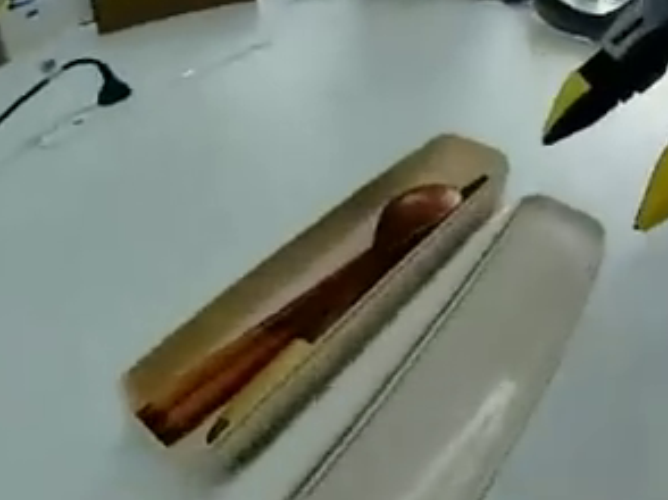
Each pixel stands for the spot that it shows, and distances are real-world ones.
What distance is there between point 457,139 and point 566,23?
1.567 ft

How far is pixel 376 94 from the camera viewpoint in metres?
0.395

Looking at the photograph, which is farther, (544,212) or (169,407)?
(544,212)

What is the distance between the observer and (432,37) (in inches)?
21.22

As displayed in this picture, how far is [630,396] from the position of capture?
6.58 inches

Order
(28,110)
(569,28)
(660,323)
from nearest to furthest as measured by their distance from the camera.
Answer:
(660,323) → (28,110) → (569,28)

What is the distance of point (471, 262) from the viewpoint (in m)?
0.232

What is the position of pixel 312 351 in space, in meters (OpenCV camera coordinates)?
(-0.008, 0.038, 0.177)

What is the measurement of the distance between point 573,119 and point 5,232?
377 mm

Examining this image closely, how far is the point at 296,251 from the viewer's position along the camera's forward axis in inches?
8.62

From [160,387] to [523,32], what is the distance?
0.631 meters

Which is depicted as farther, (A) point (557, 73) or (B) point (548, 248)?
(A) point (557, 73)

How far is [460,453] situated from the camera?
0.156 m

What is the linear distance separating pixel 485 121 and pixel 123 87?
1.131 feet

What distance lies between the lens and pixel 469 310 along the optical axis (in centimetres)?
20.8

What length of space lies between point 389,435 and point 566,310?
0.347 feet

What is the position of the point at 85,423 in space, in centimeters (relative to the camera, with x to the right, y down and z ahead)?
(-10.6, 6.9, 17.3)

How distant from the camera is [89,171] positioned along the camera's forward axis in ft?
1.098

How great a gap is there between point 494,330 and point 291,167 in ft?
0.560

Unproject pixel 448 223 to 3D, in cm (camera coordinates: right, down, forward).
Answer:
(5.5, -1.3, 22.9)

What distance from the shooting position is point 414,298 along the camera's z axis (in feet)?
0.705

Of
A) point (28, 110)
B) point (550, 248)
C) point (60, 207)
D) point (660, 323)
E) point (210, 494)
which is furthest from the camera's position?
point (28, 110)

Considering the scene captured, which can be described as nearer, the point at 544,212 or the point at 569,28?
the point at 544,212
